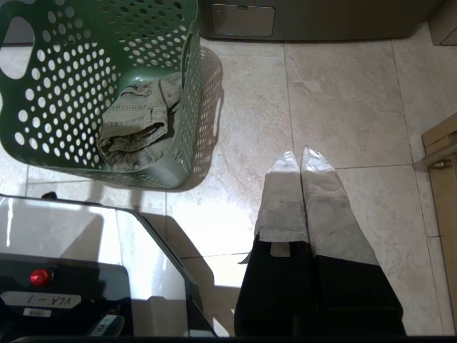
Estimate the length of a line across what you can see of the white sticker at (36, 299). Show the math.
Physical span ≈ 12.2 cm
Endpoints: (1, 297), (80, 302)
Apparent span = √((80 − 1)² + (302 − 297)²) = 79 px
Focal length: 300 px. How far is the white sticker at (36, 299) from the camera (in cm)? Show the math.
Distance = focal length × physical span / apparent span = 300 × 12.2 / 79 = 46.3 cm
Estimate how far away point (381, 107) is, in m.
0.893
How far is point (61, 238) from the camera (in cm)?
49.6
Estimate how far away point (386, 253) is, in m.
0.798
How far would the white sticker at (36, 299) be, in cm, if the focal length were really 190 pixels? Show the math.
Distance = focal length × physical span / apparent span = 190 × 12.2 / 79 = 29.3 cm
